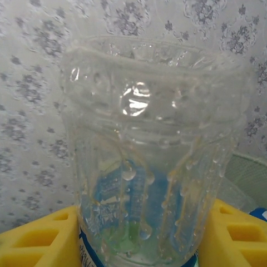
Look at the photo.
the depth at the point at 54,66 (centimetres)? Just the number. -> 33.2
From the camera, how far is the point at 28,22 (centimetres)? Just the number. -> 29.4
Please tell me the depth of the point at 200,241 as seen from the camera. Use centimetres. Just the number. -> 8.0
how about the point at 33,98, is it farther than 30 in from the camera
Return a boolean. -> false
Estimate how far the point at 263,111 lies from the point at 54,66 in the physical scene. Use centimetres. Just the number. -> 41.5
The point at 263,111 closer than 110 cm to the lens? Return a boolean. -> true
